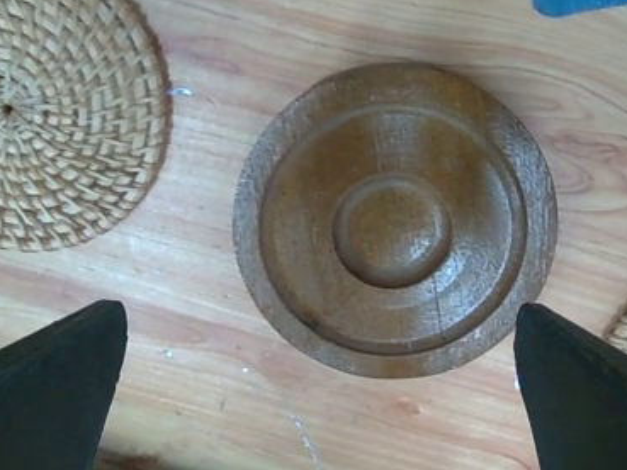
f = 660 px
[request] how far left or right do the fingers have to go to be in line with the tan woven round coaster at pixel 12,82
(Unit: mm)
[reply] 107 millimetres to the left.
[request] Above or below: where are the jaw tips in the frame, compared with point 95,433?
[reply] Above.
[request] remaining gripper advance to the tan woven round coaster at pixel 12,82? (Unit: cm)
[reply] Around 10.3 centimetres.
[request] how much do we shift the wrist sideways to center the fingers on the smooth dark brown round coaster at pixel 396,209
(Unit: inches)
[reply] 0.9 inches to the right.
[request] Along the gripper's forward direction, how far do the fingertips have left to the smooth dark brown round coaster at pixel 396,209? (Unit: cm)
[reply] Around 7.3 centimetres.
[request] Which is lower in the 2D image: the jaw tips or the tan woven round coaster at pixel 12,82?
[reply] The jaw tips.
